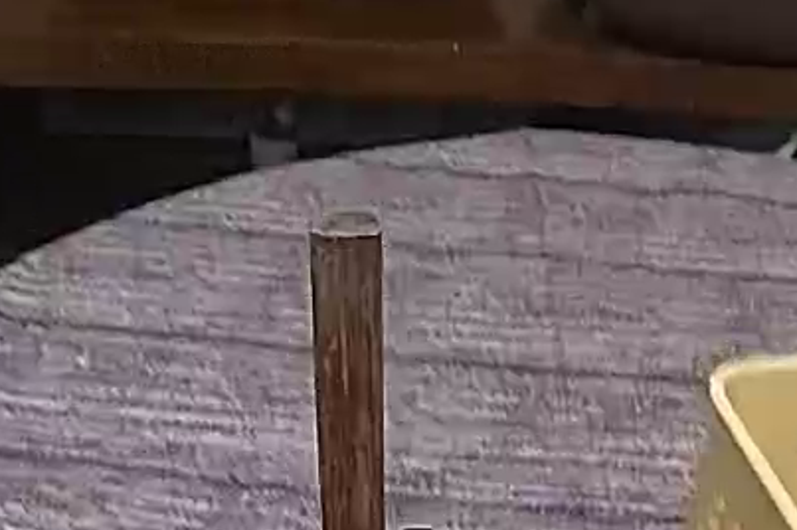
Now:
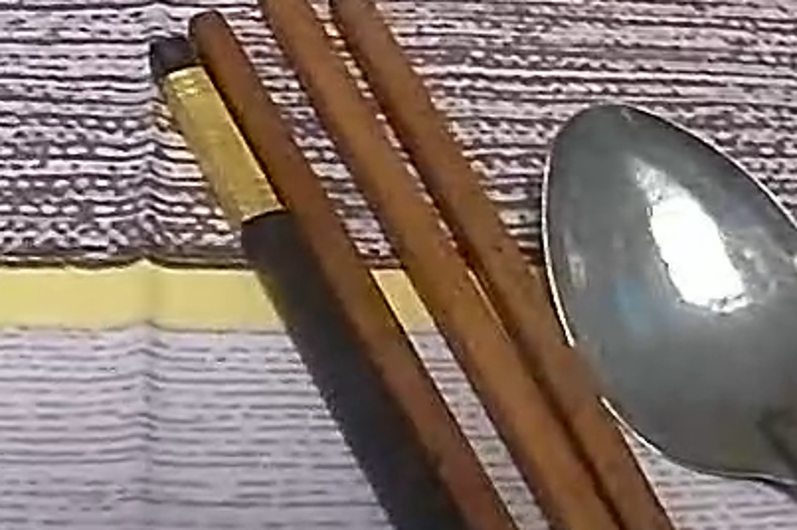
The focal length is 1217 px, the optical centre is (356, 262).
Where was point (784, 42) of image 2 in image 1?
out of view
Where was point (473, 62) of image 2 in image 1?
out of view
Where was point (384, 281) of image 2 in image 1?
out of view
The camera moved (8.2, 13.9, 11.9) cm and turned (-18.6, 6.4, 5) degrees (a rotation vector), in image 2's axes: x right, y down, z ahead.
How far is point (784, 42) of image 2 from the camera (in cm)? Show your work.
Match in image 1: out of view, so can't triangulate
Estimated depth: about 21.3 cm
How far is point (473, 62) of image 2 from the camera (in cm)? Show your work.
Match in image 1: out of view, so can't triangulate
Estimated depth: about 20.3 cm
